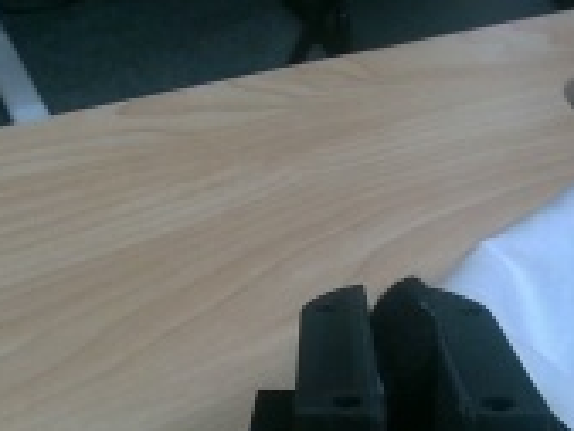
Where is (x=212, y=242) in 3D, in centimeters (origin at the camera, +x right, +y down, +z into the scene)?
(-2.8, 1.1, 27.8)

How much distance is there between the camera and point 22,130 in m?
0.318

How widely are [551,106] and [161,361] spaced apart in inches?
9.52

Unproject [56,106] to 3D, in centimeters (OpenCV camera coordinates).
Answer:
(-45.8, -21.2, 151.4)

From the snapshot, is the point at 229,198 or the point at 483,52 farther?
the point at 483,52

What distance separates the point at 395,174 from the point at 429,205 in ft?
0.074

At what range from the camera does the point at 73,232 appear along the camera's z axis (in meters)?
0.276

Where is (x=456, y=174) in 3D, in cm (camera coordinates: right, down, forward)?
(7.4, -1.7, 32.3)

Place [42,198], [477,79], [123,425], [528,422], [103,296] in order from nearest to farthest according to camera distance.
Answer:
[528,422] → [123,425] → [103,296] → [42,198] → [477,79]

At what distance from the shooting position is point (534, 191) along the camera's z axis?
318 millimetres

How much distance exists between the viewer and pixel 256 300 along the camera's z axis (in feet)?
0.847

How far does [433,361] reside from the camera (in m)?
0.087

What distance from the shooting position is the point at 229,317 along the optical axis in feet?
0.826

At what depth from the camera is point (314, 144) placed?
13.00 inches

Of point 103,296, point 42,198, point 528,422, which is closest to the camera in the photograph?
point 528,422

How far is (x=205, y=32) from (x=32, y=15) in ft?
1.302

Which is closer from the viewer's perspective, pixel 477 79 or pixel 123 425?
pixel 123 425

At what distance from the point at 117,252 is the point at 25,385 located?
6.2cm

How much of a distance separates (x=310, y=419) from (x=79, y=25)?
71.11 inches

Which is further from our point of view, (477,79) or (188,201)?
(477,79)

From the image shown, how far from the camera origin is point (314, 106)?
1.153 ft

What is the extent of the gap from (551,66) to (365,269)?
198 mm

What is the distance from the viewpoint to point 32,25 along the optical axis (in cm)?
173.7
